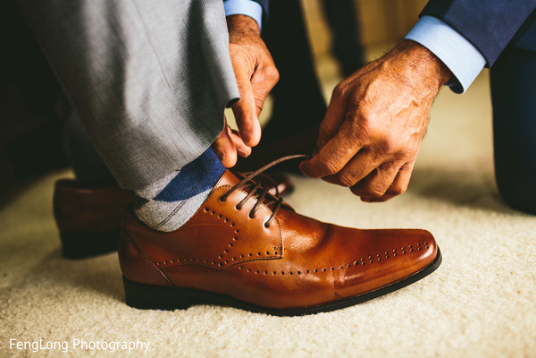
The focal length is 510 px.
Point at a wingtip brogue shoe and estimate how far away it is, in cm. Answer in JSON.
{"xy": [266, 257], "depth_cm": 46.7}
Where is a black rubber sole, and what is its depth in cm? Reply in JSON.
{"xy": [198, 296], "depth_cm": 49.3}
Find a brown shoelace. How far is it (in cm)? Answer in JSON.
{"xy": [261, 190], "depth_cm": 48.8}
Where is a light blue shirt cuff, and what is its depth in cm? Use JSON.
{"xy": [449, 50], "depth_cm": 47.5}
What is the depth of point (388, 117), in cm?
45.6
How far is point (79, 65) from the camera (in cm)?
39.7
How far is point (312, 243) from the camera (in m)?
0.47
